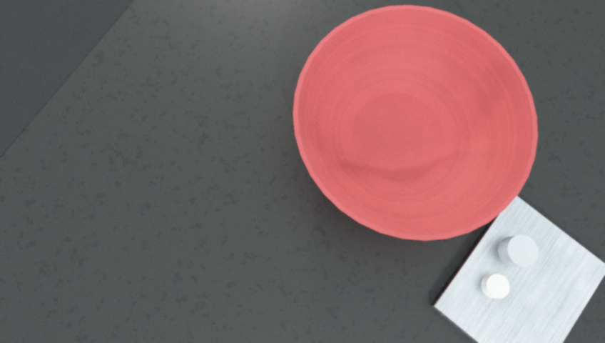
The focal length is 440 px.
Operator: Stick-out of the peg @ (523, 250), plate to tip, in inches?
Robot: 0.5
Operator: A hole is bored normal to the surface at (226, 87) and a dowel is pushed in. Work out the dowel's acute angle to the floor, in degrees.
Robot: 90
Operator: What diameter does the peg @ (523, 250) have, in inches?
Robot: 0.8
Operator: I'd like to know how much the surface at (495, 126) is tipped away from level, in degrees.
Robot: 52
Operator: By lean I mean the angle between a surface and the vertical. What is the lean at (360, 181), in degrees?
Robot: 54
